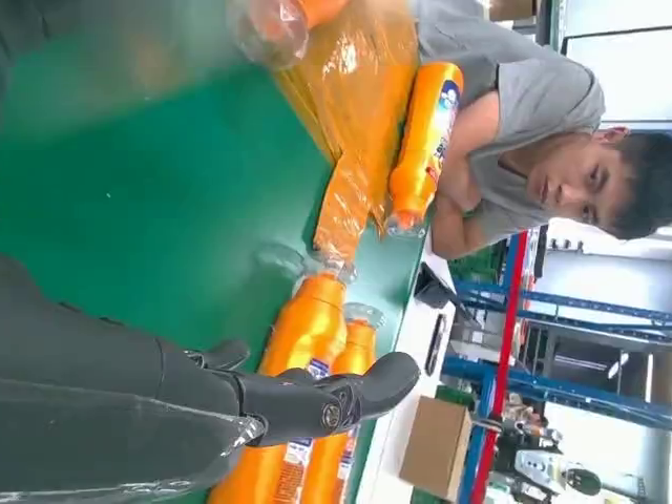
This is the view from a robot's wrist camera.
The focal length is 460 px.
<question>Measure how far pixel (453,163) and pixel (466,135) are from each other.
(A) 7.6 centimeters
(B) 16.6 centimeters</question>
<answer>(A)</answer>
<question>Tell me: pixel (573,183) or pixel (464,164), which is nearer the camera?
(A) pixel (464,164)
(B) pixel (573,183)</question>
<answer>(B)</answer>
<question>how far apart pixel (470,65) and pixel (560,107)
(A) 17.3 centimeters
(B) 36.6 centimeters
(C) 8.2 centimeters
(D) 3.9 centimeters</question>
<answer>(A)</answer>
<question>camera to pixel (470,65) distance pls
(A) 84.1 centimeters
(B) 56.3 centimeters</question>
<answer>(A)</answer>
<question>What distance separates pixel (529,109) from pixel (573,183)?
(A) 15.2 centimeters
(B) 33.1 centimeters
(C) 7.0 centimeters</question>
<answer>(A)</answer>
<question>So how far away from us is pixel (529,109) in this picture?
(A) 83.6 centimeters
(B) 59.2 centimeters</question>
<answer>(A)</answer>
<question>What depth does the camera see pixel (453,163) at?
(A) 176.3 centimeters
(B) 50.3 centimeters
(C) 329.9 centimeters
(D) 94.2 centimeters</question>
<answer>(D)</answer>
